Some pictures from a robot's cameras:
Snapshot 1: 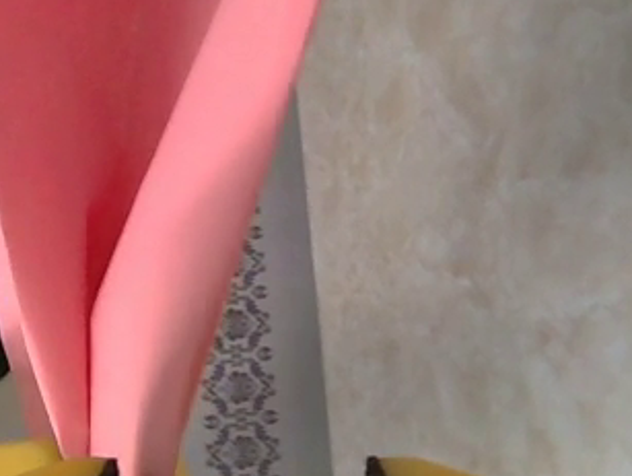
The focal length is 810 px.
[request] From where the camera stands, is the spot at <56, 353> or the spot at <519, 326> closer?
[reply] The spot at <56, 353>.
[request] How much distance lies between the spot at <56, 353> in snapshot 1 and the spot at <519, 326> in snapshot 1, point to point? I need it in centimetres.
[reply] 34.0 cm.
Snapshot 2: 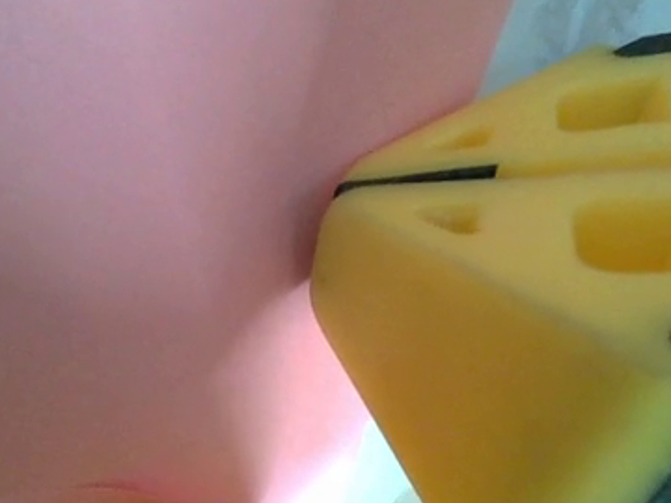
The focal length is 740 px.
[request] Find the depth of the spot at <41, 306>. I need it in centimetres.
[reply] 5.7 cm.
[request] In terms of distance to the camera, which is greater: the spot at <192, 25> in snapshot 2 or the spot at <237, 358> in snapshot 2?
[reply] The spot at <237, 358> in snapshot 2.
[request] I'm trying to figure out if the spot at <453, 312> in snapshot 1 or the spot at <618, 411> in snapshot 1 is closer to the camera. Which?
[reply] The spot at <618, 411> in snapshot 1.
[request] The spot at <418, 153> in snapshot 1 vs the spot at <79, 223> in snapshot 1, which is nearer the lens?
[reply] The spot at <79, 223> in snapshot 1.
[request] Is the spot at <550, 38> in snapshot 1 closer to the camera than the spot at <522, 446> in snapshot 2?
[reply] No.
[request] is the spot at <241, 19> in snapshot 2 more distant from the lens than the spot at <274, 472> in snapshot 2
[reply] No.
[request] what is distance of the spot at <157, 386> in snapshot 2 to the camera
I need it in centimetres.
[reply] 7.1 cm.
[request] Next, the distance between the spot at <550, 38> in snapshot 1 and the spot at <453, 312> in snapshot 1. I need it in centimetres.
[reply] 17.9 cm.
